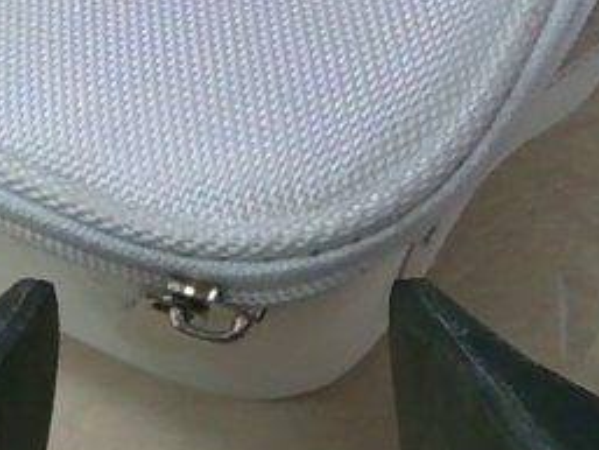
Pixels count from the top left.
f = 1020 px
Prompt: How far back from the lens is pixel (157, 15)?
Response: 14.9 cm

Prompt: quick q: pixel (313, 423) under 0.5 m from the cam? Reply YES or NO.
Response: YES

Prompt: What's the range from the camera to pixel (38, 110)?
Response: 14.3 cm

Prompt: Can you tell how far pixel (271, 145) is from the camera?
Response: 14.0 cm

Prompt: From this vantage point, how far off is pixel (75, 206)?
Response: 13.8 cm

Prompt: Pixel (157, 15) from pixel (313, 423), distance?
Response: 10.5 cm

